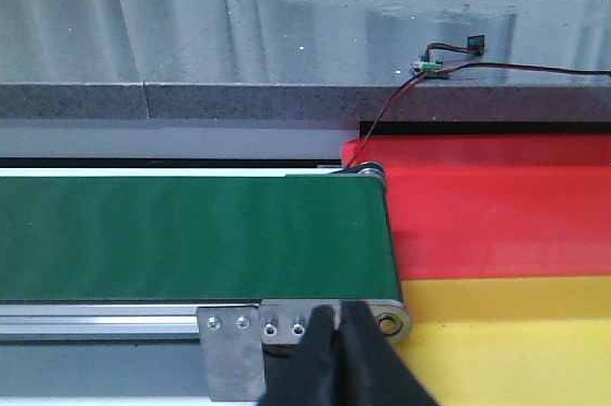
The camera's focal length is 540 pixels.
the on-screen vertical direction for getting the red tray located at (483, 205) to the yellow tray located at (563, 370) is down
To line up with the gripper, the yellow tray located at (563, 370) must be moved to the left in this image.
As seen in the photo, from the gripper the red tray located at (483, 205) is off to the right.
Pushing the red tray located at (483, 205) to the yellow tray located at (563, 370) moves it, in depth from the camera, closer
